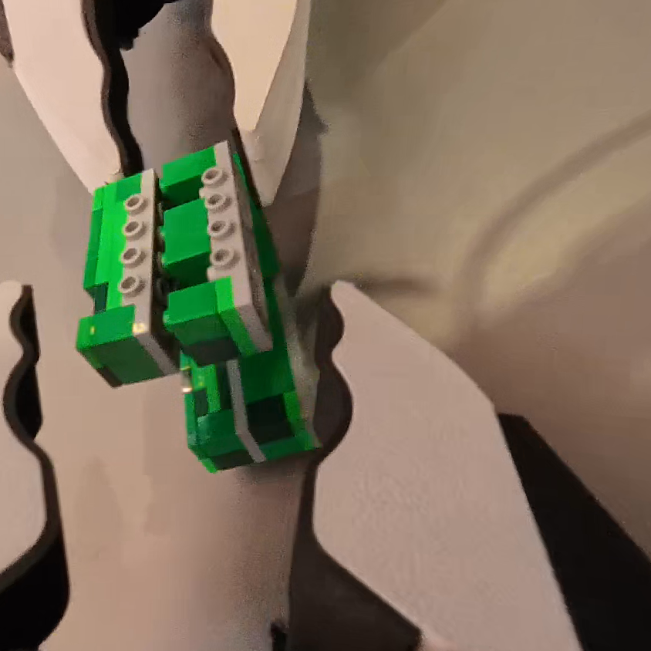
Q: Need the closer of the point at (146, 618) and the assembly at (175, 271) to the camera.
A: the assembly at (175, 271)
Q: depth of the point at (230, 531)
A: about 16.7 cm
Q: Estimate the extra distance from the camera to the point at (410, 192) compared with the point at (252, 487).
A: about 3.1 cm
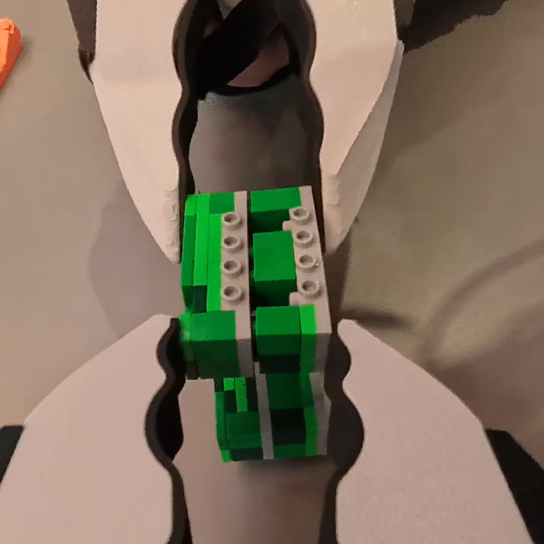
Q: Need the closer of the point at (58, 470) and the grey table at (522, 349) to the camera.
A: the point at (58, 470)
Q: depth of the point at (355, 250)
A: about 21.9 cm
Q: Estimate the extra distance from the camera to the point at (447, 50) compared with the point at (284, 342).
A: about 16.0 cm
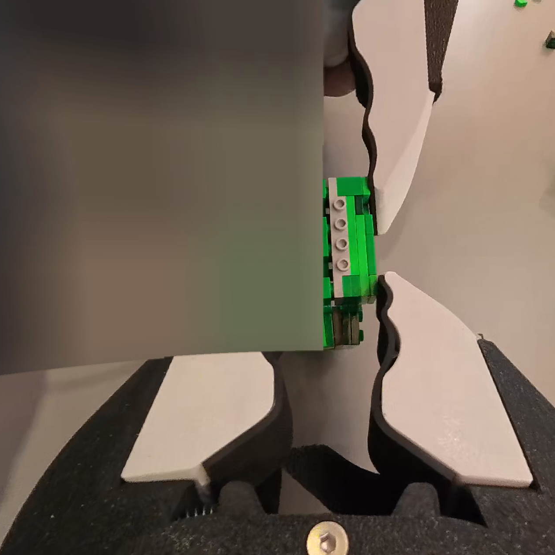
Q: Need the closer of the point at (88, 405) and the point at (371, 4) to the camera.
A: the point at (371, 4)
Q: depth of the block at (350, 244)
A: about 13.2 cm
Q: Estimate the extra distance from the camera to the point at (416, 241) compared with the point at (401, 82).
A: about 7.6 cm
